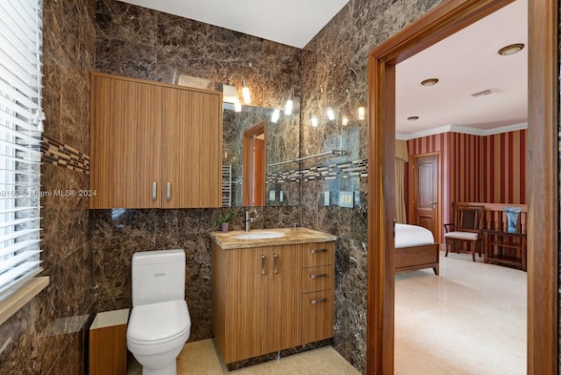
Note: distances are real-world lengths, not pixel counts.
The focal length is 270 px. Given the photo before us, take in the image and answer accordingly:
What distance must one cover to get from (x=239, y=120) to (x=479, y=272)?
459 cm

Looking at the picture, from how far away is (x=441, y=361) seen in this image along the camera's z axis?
2061 millimetres

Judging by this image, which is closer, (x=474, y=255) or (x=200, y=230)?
(x=200, y=230)

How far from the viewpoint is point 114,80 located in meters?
1.94

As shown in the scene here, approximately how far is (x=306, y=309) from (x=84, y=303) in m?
1.54

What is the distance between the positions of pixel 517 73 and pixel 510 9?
1573 millimetres

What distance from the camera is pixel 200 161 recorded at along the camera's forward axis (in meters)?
2.17

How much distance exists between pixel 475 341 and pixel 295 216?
1925 mm

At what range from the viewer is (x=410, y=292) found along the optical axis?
3479mm

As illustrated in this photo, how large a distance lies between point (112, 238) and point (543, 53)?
270 centimetres

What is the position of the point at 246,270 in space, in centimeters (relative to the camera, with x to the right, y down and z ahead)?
(-24, 59, 190)

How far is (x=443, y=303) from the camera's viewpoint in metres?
3.13

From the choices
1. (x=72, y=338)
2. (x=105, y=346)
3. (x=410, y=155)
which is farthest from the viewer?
(x=410, y=155)

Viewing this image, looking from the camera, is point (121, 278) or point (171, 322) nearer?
point (171, 322)

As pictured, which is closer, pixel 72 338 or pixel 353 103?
pixel 72 338

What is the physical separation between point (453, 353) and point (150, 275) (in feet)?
8.12

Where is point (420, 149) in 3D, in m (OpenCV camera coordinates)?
(3.39, -0.92, 6.60)

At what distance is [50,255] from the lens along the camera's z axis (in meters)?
1.24

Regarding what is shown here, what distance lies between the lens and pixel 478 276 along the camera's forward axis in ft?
13.9

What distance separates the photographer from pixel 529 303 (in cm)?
107

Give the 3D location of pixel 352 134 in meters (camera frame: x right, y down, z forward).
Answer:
(0.56, -0.41, 2.09)

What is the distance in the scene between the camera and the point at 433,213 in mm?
6204

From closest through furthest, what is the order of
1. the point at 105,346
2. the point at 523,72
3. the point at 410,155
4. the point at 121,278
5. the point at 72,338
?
1. the point at 72,338
2. the point at 105,346
3. the point at 121,278
4. the point at 523,72
5. the point at 410,155
